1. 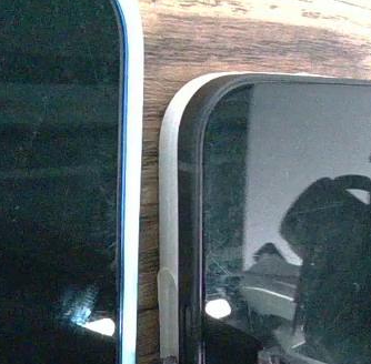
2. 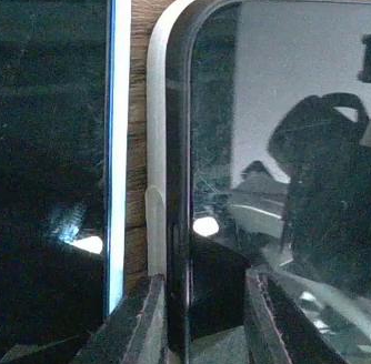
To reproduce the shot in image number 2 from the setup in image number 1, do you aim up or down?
Down
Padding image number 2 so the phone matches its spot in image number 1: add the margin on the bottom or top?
Top
